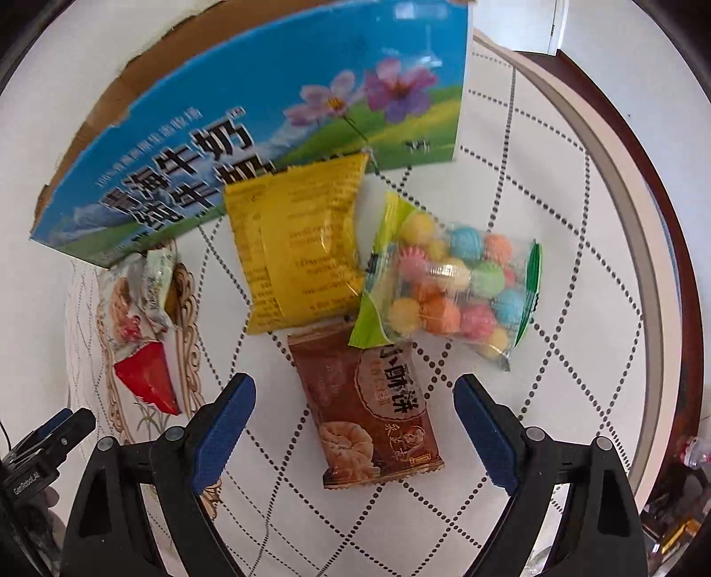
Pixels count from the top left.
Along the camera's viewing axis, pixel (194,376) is 0.166m out.
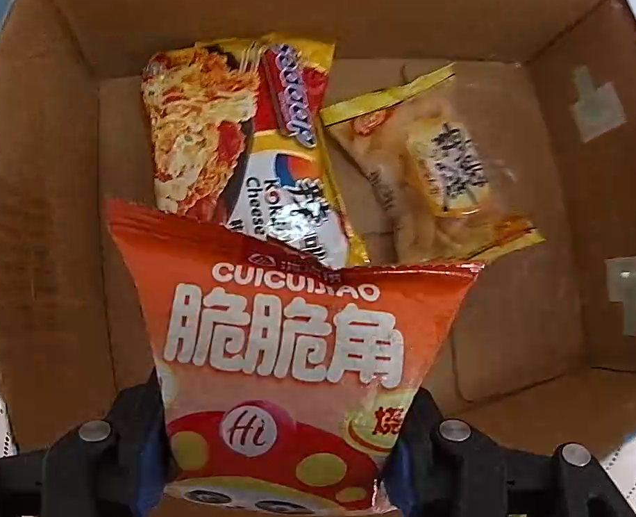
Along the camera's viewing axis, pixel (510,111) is 0.274m out.
